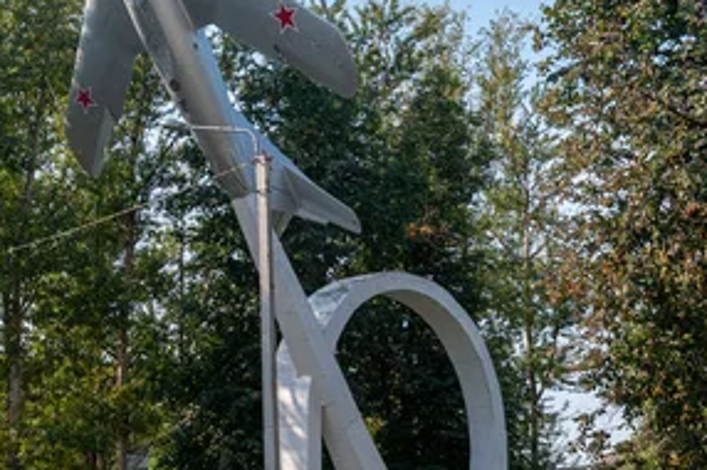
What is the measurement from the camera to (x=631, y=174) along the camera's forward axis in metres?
15.8

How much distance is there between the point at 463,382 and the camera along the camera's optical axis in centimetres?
2401

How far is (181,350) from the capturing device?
30.9 metres

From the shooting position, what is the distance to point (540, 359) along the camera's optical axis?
35775 millimetres

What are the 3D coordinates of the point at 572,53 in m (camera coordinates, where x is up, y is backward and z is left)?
(2.76, -17.74, -3.28)

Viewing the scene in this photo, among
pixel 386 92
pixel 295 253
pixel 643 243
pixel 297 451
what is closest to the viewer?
pixel 643 243

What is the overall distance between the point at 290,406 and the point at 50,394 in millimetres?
11566

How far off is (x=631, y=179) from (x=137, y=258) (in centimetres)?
1882

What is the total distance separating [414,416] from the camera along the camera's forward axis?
107ft

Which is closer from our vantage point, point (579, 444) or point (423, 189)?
point (579, 444)

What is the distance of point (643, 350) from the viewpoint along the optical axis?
15930mm

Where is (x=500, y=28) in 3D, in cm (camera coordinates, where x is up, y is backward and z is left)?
(683, -3843, -482)

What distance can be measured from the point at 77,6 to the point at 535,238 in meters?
16.2

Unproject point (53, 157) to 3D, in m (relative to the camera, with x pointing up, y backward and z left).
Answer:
(2.15, -31.17, 8.34)

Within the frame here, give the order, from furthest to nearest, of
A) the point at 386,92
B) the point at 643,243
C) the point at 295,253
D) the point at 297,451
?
the point at 386,92 → the point at 295,253 → the point at 297,451 → the point at 643,243

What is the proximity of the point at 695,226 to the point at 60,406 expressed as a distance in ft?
57.3

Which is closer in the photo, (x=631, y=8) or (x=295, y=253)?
(x=631, y=8)

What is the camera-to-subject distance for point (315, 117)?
32.2 meters

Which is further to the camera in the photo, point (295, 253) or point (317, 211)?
point (295, 253)

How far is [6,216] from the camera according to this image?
26523 millimetres

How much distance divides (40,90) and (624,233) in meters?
17.9

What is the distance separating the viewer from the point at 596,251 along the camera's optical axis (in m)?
16.7

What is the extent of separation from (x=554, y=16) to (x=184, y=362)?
631 inches
